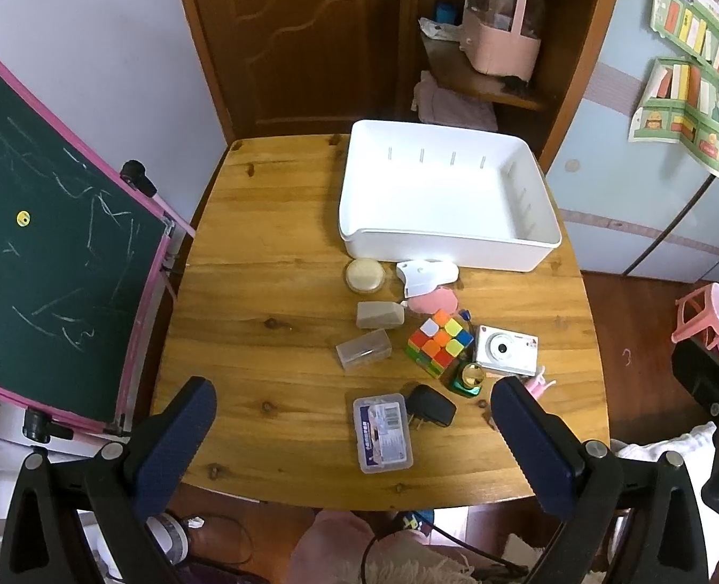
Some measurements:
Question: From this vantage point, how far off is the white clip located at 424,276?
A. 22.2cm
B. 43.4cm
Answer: B

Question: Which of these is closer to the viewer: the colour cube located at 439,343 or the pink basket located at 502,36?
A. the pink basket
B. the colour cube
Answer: B

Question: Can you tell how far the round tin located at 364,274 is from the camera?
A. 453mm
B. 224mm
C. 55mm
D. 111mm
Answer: A

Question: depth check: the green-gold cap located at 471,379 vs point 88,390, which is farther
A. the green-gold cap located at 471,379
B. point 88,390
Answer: B

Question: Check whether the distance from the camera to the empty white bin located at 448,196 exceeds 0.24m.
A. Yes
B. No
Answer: A

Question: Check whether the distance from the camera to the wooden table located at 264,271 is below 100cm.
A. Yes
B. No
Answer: A

